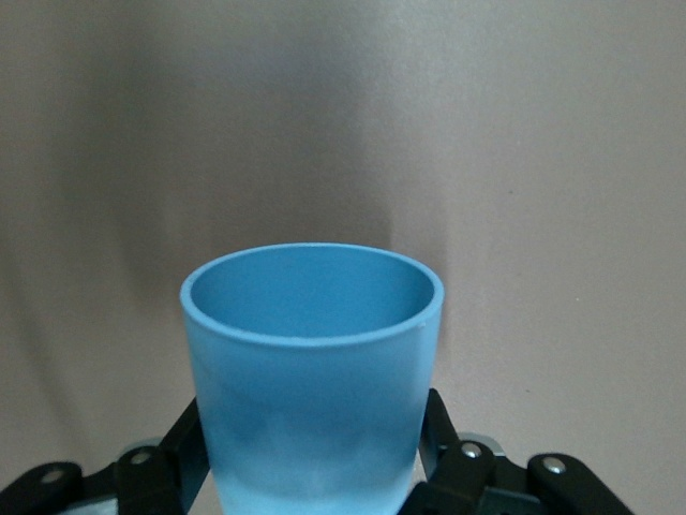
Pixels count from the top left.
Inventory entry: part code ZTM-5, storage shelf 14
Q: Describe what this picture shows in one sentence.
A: A blue cup stands between the black fingers of a gripper, in front of a plain greyish surface.
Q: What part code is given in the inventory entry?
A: The part code given is ZTM-5.
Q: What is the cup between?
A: The cup is between the two black fingers of the gripper.
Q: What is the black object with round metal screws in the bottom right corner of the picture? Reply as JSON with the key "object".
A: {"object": "gripper finger"}
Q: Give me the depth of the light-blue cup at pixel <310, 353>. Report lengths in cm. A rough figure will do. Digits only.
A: 10
